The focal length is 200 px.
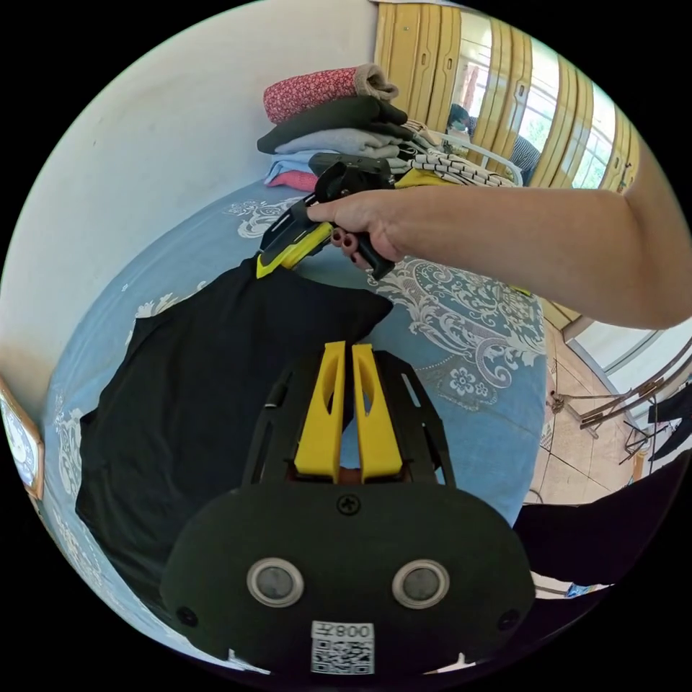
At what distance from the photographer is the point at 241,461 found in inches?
6.69

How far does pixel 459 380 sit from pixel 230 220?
611 mm

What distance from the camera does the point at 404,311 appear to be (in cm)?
28.6

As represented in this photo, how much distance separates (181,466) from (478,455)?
33.7 cm

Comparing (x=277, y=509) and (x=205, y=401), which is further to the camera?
(x=205, y=401)

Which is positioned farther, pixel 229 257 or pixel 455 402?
pixel 229 257

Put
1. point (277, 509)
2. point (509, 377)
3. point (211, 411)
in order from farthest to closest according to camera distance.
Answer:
1. point (509, 377)
2. point (211, 411)
3. point (277, 509)

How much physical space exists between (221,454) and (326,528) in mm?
190

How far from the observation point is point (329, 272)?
1.044 feet

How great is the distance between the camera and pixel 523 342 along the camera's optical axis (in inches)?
10.73

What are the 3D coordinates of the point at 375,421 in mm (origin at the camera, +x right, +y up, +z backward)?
(11, -27, -77)

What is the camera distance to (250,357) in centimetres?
22.3

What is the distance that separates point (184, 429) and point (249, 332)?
143 millimetres

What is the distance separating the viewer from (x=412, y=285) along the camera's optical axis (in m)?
0.32

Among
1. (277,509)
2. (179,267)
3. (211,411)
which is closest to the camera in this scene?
(277,509)

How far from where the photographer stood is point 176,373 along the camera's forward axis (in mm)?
206

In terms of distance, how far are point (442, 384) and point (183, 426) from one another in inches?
12.35

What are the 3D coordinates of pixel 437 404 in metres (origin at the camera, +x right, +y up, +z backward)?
(0.105, -0.061, -0.218)

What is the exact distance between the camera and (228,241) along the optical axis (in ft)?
1.18

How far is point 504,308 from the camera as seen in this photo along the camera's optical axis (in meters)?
0.31

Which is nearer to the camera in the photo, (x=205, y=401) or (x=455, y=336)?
(x=205, y=401)

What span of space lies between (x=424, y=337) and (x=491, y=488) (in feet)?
0.70

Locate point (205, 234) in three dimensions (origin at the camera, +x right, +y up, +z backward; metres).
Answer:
(-0.351, 0.288, -0.373)
